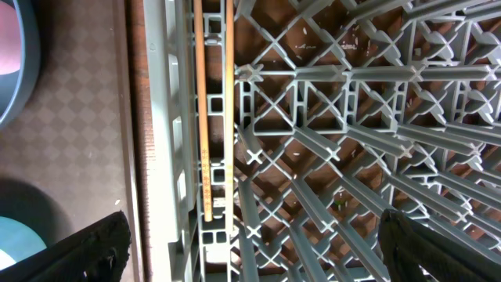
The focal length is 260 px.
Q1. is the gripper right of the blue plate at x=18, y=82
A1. Yes.

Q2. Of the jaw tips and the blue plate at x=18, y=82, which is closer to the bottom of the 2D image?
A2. The jaw tips.

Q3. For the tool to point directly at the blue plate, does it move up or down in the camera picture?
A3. up

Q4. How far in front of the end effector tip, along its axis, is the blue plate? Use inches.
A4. 4.0

